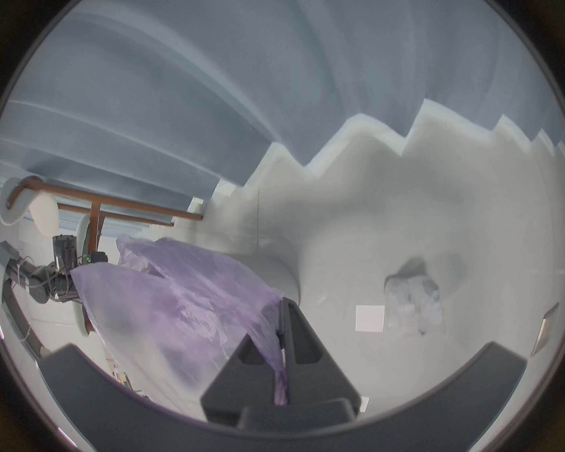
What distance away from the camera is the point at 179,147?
9.34 inches

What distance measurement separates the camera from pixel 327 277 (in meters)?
0.275

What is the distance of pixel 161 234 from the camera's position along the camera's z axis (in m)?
0.808

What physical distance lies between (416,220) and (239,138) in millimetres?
377

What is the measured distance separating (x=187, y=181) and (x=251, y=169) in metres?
0.212

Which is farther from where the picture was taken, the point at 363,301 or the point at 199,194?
the point at 199,194

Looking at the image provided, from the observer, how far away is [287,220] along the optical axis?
1.128ft

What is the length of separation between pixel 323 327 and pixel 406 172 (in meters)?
0.327

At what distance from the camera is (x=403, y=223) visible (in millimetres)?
211

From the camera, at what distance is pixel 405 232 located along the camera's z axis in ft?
0.679

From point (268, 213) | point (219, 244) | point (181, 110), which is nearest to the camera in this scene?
point (181, 110)

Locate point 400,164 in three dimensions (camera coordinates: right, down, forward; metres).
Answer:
(0.215, -0.111, 0.220)

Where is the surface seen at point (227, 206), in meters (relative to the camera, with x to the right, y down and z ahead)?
(-0.181, -0.067, 0.486)

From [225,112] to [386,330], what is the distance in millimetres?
497

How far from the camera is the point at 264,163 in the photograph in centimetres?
41.3

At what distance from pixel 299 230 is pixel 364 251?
5.36 inches

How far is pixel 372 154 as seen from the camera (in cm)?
25.1

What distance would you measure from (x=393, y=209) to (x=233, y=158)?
13.55 inches

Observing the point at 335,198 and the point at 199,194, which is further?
the point at 199,194

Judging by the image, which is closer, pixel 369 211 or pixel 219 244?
pixel 369 211

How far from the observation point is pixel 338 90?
18.6 cm

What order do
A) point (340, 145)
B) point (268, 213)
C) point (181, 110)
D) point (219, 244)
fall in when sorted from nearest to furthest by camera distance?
point (181, 110) → point (340, 145) → point (268, 213) → point (219, 244)

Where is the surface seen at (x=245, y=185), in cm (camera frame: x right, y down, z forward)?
(-10.9, -12.4, 44.7)
